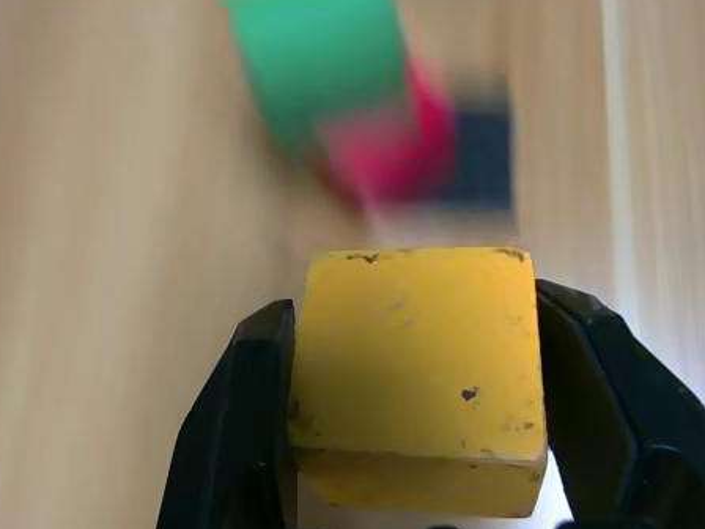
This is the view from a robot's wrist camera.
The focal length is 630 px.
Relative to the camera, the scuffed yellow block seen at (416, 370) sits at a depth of 3.9 in.
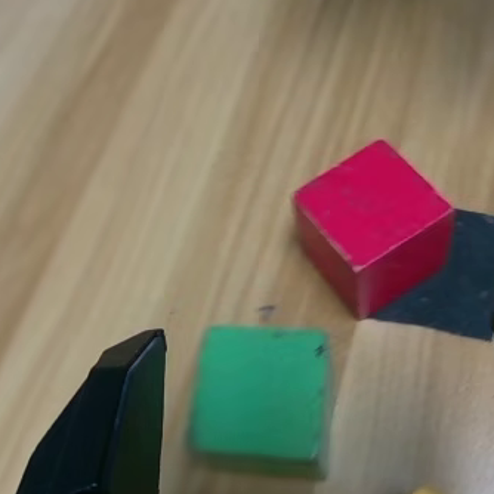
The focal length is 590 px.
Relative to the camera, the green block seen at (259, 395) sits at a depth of 7.0 in.
